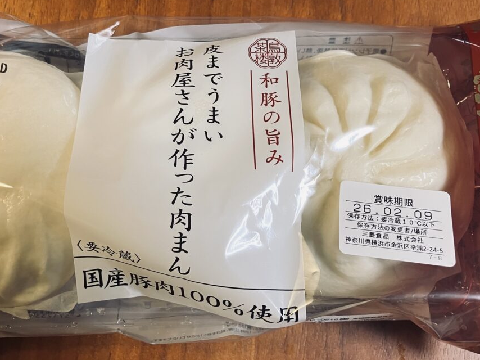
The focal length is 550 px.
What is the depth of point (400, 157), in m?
0.19
